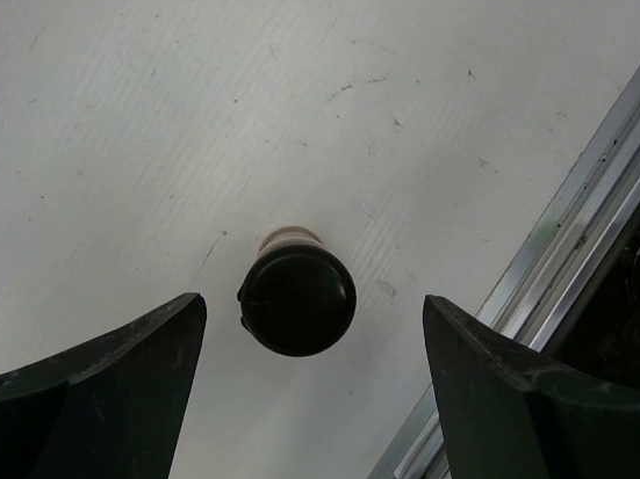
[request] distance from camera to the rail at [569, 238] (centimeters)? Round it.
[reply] 28 centimeters.
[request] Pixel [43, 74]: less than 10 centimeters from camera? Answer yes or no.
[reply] No.
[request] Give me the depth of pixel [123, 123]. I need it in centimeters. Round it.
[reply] 25 centimeters.
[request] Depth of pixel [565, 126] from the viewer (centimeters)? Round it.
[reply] 27 centimeters.
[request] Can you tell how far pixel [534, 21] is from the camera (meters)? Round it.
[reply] 0.26 meters.
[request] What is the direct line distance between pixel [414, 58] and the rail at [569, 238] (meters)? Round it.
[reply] 0.15 meters.
